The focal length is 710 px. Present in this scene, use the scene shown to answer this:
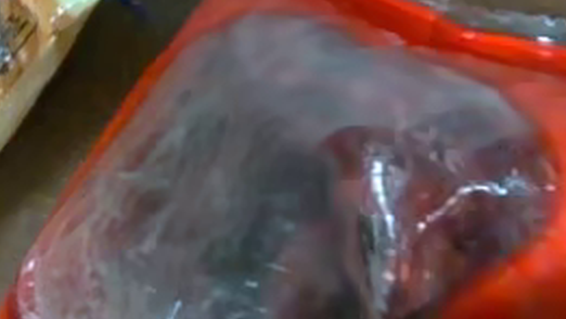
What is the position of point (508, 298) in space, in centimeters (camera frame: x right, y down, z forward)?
(2.8, 1.7, 8.8)

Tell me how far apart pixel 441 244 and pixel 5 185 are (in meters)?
0.119

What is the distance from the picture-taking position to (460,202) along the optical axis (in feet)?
0.292

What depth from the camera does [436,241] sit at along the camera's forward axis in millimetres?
89

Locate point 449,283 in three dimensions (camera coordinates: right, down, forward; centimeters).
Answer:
(2.1, 1.5, 8.8)

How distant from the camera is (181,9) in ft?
0.562

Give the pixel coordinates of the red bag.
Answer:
(313,285)

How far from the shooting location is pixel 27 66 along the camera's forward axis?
14.5 cm

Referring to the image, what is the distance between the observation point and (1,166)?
0.566 ft

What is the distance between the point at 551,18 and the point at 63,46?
101 mm

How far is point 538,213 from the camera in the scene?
88 millimetres

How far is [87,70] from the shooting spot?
17.4 centimetres

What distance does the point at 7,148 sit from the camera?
17.4cm
